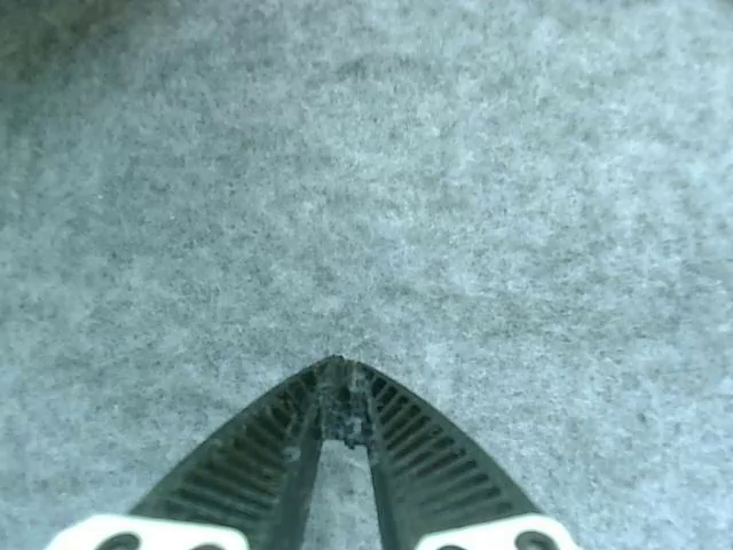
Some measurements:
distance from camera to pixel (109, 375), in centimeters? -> 14.1 centimeters
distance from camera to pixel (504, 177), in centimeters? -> 14.4 centimeters
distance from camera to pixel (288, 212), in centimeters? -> 14.5 centimeters
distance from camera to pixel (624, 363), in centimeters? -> 13.4 centimeters
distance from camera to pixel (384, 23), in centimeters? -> 15.3 centimeters
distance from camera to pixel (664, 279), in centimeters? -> 13.7 centimeters
